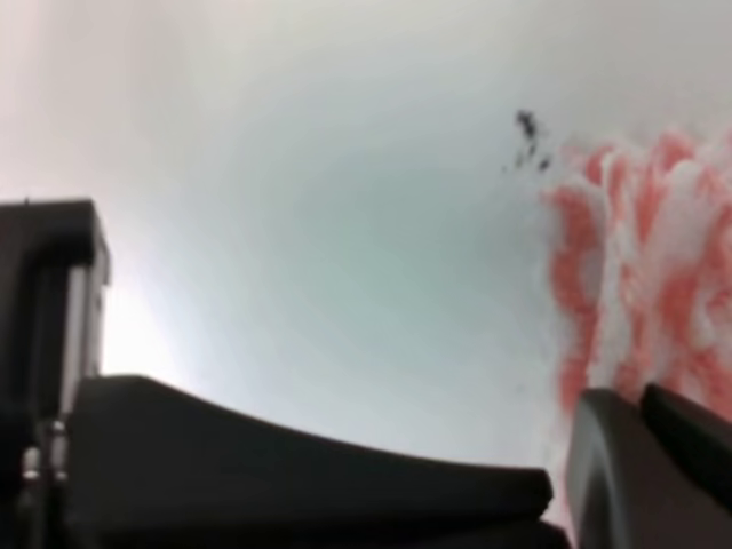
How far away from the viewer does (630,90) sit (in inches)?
5.27

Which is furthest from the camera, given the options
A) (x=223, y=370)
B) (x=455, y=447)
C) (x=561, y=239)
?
(x=223, y=370)

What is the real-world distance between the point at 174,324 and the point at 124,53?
0.079 m

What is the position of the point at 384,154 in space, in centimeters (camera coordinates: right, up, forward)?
(0.7, 3.3, 16.2)

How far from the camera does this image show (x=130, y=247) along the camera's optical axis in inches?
8.26

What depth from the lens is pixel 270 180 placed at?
7.09 inches

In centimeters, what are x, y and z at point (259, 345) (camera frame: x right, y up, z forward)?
(-2.6, -1.4, 19.1)

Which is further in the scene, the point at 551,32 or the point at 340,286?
the point at 340,286

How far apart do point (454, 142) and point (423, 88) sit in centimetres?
1.4

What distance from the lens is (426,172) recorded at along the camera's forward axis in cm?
15.8

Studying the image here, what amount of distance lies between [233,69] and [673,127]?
0.107 meters

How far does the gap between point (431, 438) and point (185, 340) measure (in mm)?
80

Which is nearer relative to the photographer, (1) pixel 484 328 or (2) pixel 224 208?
(1) pixel 484 328

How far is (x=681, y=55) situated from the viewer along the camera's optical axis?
0.129m

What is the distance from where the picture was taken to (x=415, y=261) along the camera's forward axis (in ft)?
0.531

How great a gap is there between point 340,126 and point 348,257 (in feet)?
0.104

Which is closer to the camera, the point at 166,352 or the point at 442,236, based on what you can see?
the point at 442,236

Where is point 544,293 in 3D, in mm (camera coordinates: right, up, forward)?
(38, 0, 139)

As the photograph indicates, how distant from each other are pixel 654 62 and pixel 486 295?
2.21 inches

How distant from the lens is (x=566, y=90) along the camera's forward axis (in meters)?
0.140

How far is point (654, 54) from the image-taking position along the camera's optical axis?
131 millimetres

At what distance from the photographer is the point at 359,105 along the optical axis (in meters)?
0.164

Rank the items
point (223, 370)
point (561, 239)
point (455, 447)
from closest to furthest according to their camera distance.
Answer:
point (561, 239) → point (455, 447) → point (223, 370)
